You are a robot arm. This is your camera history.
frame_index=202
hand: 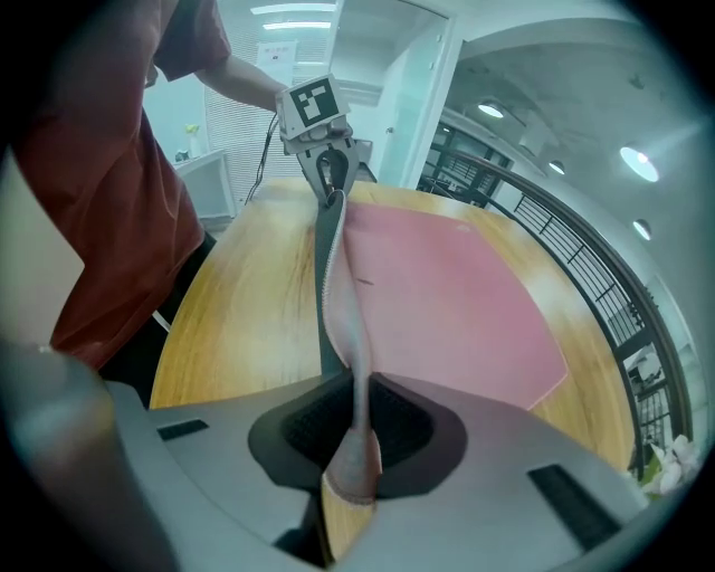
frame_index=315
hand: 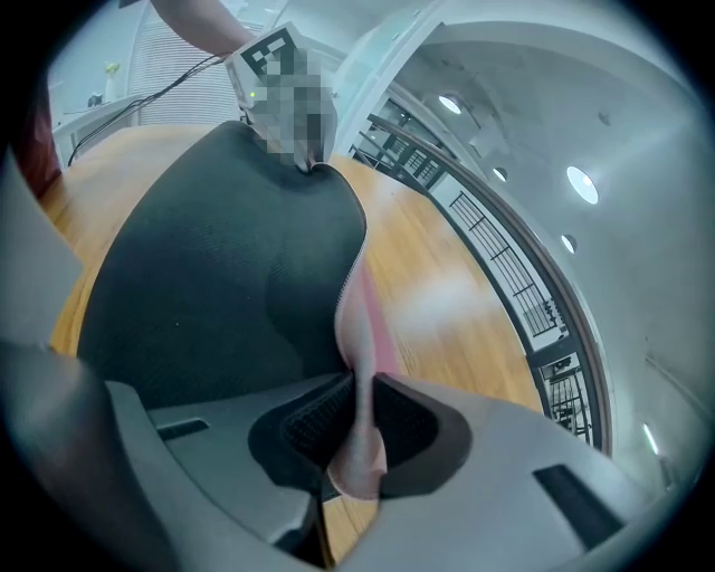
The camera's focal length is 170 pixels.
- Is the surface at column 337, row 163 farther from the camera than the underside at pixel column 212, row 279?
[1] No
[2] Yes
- [2]
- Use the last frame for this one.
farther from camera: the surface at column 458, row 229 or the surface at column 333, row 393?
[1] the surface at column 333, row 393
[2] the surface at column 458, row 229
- [2]
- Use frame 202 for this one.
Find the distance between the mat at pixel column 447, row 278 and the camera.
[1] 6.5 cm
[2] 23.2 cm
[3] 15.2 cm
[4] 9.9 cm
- [2]
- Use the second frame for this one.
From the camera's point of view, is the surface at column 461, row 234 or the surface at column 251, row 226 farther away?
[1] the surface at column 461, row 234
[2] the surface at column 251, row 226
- [1]
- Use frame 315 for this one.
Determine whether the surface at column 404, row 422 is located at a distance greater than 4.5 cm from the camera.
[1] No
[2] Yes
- [2]
